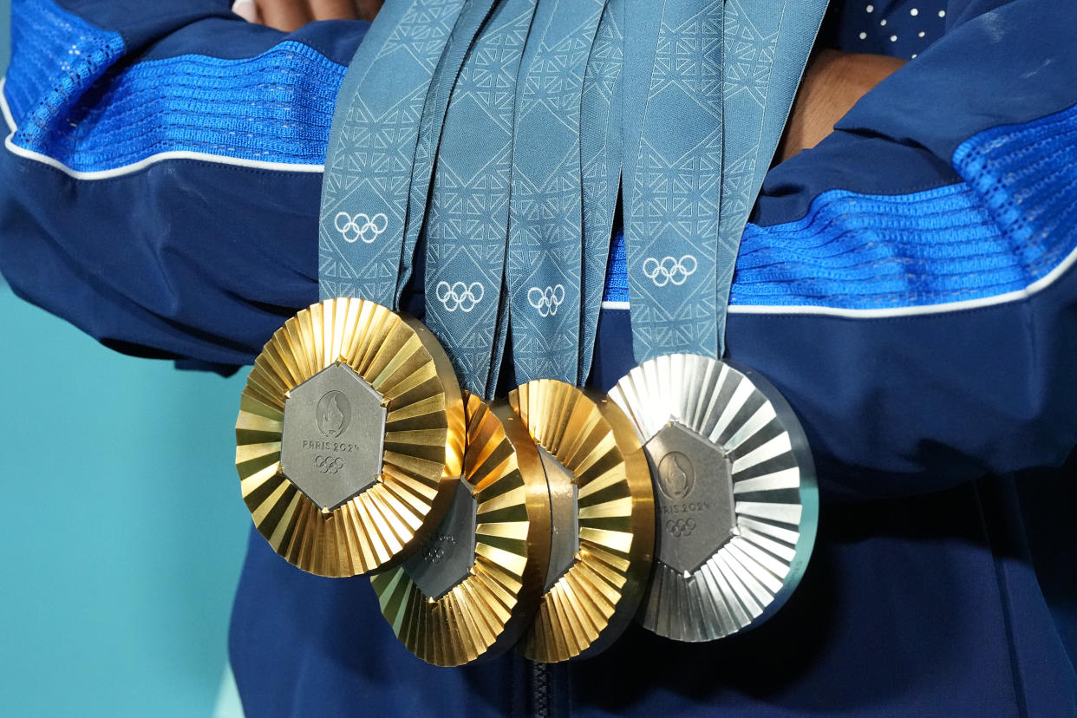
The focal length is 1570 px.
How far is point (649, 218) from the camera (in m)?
0.49
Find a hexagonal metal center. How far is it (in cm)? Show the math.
Pixel: (689, 496)
Edges: (681, 424), (695, 569)
Span in the image = sqrt((695 - 681)^2 + (569 - 424)^2) = 146 px
Real span ≈ 4.4 cm
Depth = focal length * real span / span in the image = 1570 * 4.4 / 146 = 47.3 cm
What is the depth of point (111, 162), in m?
0.54
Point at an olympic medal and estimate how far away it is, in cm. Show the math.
Pixel: (588, 518)
Edges: (582, 390), (592, 652)
Span in the image = sqrt((592 - 582)^2 + (652 - 390)^2) = 262 px
Real span ≈ 8.1 cm
Depth = focal length * real span / span in the image = 1570 * 8.1 / 262 = 48.5 cm
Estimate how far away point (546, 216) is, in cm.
51.0
